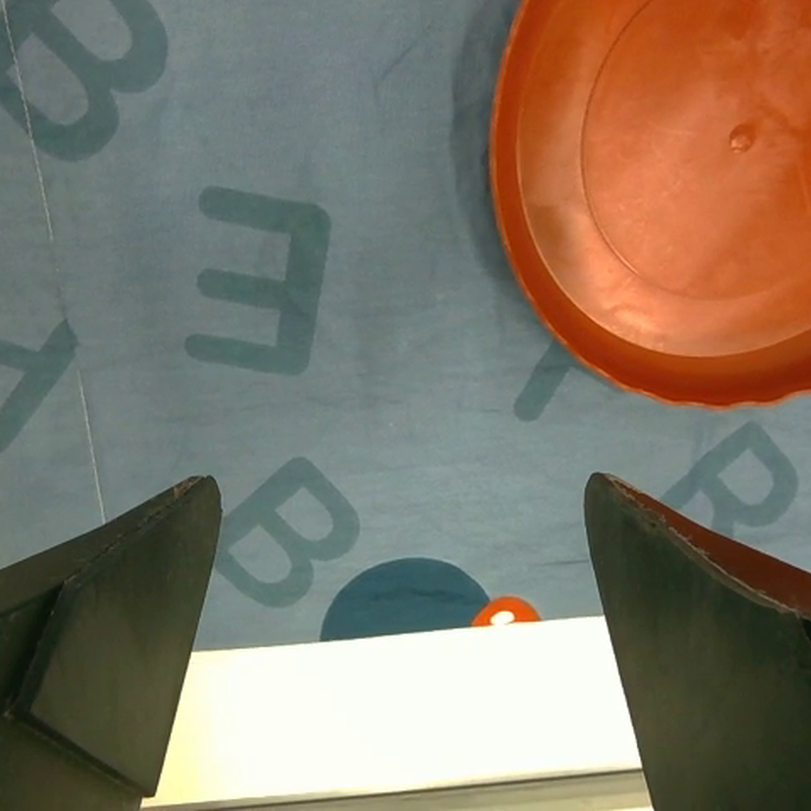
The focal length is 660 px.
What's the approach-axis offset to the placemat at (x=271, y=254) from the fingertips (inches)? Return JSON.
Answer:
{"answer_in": 3.8}
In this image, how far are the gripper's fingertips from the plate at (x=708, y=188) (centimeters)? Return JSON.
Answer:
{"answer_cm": 15.4}
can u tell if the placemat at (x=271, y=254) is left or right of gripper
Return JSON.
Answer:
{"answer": "left"}
